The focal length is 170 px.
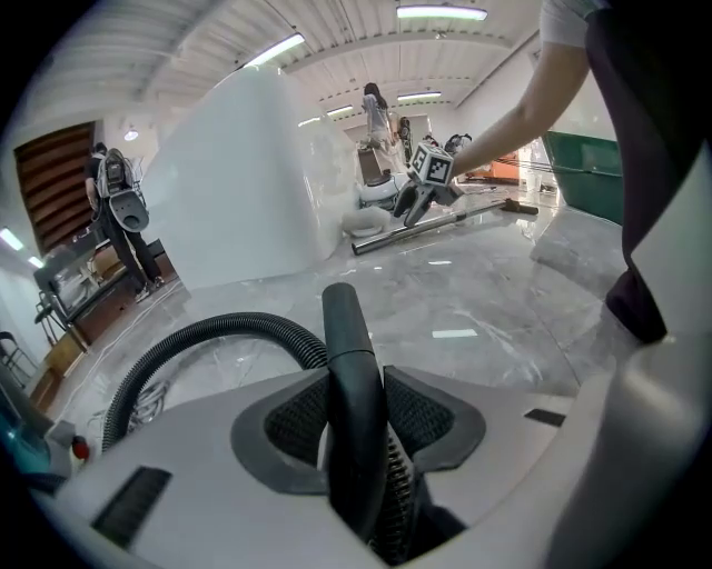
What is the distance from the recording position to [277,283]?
422 millimetres

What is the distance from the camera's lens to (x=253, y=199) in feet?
1.19

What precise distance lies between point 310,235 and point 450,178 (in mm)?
370

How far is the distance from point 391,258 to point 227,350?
1.304 ft

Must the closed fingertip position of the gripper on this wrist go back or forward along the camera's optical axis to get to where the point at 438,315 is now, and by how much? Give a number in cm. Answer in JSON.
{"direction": "forward", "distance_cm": 11.2}

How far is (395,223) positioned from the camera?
69.4 centimetres

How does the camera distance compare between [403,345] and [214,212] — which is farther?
[214,212]

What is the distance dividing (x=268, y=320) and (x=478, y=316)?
0.30m

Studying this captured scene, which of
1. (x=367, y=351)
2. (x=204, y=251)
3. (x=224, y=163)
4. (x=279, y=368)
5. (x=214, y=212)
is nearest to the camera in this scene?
(x=367, y=351)

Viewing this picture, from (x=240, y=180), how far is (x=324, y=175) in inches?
10.81

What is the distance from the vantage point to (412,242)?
0.47m

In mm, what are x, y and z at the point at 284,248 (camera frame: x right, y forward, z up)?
(-189, 433, 106)

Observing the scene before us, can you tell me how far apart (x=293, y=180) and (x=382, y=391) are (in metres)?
0.46

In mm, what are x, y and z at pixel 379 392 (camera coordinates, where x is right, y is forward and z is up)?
(16, 94, -66)

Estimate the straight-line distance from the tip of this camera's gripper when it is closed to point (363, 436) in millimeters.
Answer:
46

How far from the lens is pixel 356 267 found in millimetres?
406

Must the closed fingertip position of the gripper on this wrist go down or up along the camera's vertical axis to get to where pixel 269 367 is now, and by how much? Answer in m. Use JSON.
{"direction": "down", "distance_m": 0.057}

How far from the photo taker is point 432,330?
0.665 ft

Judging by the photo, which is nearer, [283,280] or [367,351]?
[367,351]

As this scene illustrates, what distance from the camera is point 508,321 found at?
17.7 centimetres

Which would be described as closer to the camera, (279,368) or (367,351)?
(367,351)

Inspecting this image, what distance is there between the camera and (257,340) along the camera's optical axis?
25.1 cm

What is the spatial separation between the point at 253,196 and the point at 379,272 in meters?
0.37

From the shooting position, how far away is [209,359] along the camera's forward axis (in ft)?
0.75

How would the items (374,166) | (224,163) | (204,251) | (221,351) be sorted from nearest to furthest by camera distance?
1. (221,351)
2. (224,163)
3. (204,251)
4. (374,166)

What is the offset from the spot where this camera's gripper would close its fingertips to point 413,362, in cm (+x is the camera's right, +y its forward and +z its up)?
(5.8, 6.2, -3.1)

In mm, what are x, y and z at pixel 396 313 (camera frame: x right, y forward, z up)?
(64, 243, -40)
